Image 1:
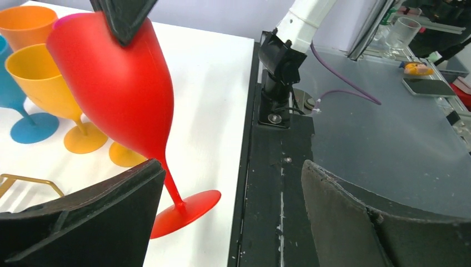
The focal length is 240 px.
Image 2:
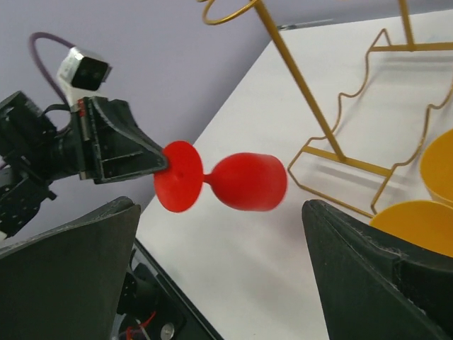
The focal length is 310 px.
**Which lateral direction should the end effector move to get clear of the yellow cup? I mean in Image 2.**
left

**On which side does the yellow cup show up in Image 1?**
left

